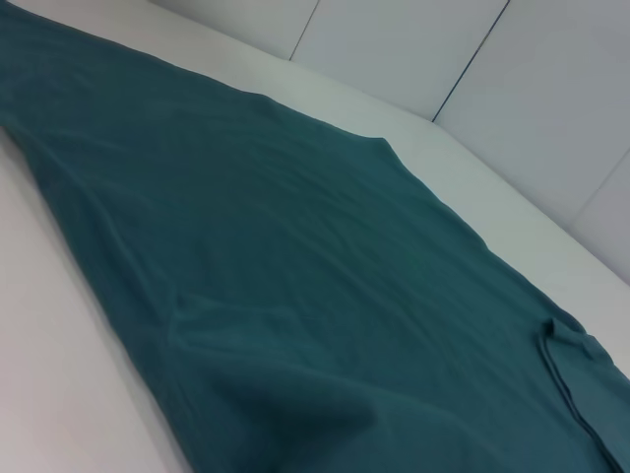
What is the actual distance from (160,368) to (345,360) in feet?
0.401

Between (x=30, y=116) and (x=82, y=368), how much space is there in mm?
228

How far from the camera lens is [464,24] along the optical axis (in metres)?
1.171

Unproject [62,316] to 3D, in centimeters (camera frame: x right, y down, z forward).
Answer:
(-11.2, 3.5, 27.4)

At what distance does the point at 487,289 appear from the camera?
22.75 inches

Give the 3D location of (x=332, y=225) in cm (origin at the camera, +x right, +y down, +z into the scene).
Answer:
(2.0, -1.3, 52.1)

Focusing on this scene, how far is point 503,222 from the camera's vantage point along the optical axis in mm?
857

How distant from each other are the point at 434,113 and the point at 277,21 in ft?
1.421

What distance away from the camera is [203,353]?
0.928 feet

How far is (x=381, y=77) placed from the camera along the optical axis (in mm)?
1157

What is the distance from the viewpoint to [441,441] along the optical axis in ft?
0.869

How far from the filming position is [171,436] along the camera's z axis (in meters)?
0.248

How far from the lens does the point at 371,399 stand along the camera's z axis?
0.868ft

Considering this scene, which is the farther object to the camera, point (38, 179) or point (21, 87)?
point (21, 87)

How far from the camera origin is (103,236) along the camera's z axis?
331 millimetres

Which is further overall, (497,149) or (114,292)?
(497,149)

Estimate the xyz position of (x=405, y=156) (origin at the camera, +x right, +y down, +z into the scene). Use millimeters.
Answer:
(143, -126, 893)

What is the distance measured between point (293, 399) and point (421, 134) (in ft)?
2.974

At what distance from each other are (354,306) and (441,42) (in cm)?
90.0

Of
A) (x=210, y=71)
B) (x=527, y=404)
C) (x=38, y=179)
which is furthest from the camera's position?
(x=210, y=71)

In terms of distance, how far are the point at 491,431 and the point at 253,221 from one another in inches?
8.54

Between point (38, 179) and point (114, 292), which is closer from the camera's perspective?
point (114, 292)

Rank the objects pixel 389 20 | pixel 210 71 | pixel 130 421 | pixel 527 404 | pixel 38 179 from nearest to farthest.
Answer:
pixel 130 421
pixel 38 179
pixel 527 404
pixel 210 71
pixel 389 20
